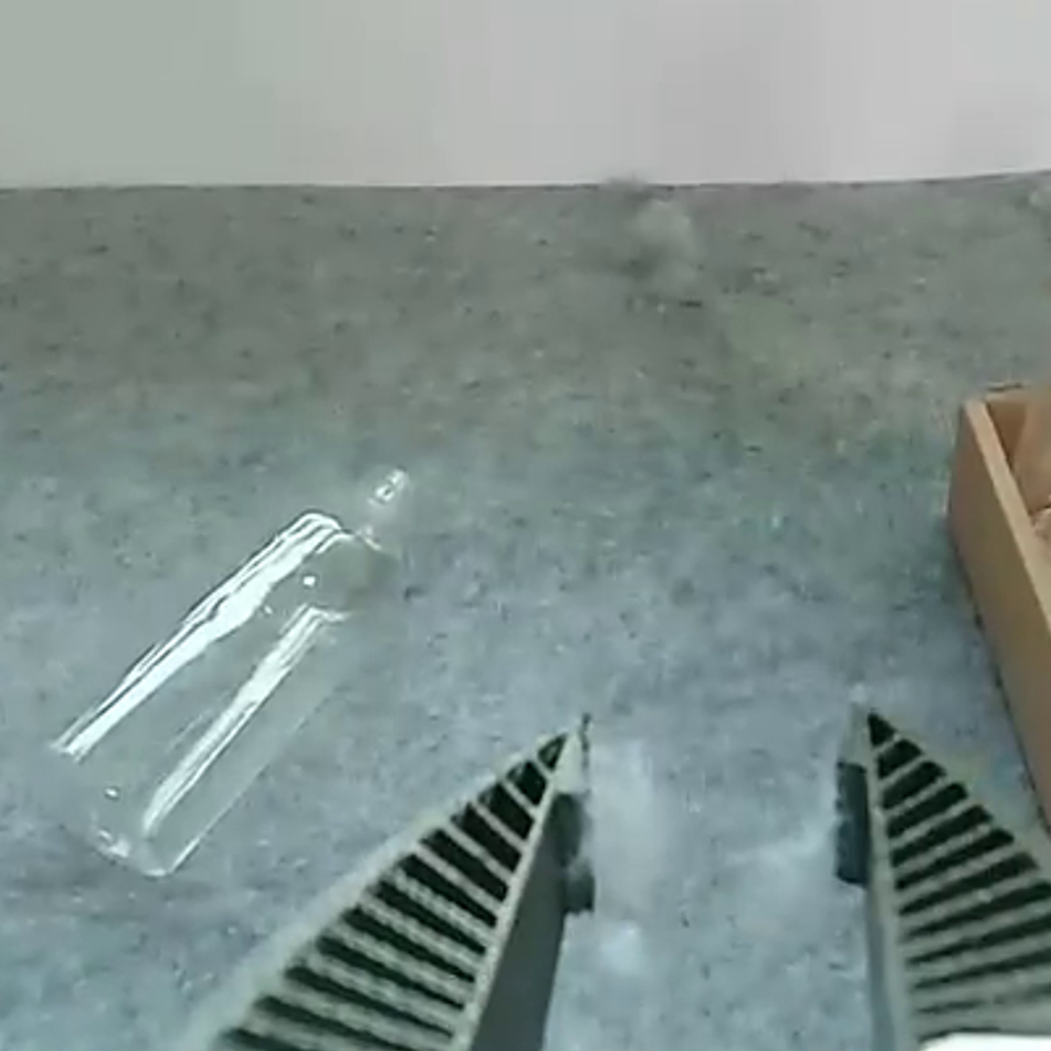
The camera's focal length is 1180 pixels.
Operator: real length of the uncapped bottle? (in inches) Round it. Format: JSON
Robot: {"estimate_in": 4}
